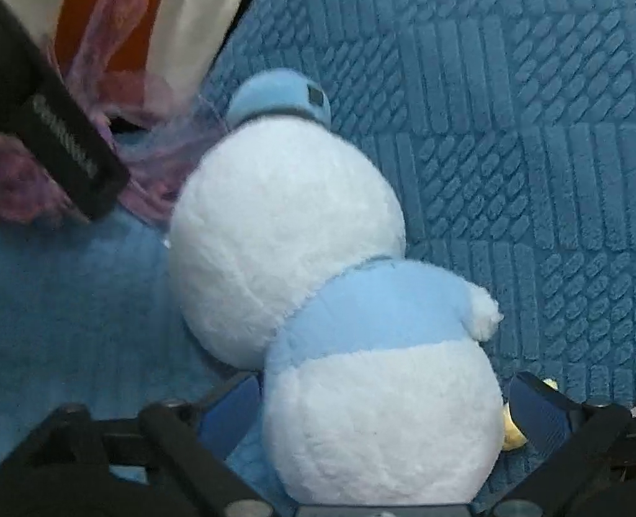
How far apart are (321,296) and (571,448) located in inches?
4.90

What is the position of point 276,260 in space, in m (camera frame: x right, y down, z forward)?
(-0.017, 0.001, 0.189)

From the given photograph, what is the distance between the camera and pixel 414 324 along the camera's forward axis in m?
0.166

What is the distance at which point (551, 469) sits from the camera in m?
0.062

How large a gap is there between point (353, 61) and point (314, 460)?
20.9cm

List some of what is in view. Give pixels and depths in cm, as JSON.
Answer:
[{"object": "scrunchie", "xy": [18, 190], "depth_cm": 22.2}, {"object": "dark blue textured cushion", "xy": [625, 133], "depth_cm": 17.1}, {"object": "duck", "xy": [290, 232], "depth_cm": 19.0}]

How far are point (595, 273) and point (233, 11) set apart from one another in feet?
1.041

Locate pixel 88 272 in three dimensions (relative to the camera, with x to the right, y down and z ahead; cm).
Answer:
(-13.2, 0.7, 24.0)

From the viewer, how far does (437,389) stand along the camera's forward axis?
0.152 metres

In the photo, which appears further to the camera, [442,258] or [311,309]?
[442,258]

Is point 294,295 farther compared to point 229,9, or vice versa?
point 229,9

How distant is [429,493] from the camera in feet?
0.460

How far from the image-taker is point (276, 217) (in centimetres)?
19.2

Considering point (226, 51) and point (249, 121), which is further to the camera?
point (226, 51)

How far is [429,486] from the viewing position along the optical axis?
0.463 ft

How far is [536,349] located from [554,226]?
6.4cm

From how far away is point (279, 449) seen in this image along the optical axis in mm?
165

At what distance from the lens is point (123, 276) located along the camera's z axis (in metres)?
0.251
